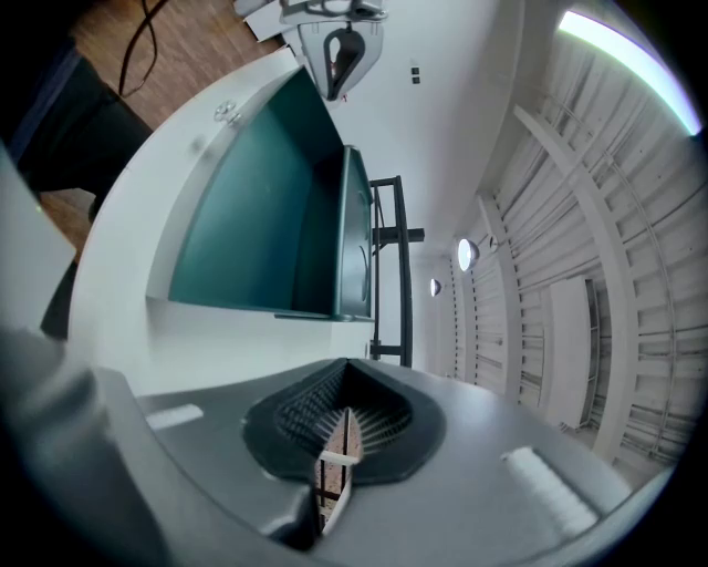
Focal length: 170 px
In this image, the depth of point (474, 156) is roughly 1.628 m.
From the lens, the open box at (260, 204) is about 0.147 m away.
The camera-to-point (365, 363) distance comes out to 0.100 m.
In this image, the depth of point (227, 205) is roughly 0.113 m.
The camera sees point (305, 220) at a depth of 0.199 m.
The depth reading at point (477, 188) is 2.098 m.
